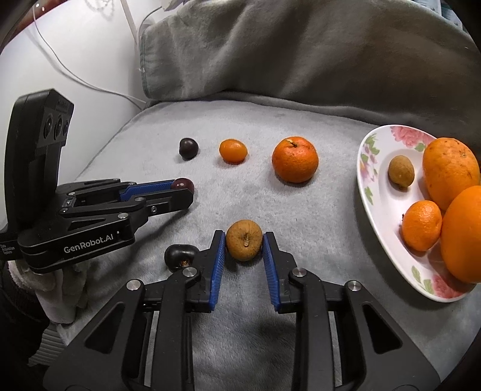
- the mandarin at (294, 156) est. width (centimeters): 4
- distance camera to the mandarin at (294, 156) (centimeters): 14
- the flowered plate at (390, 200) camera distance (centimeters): 12
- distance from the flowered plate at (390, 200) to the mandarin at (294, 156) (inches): 4
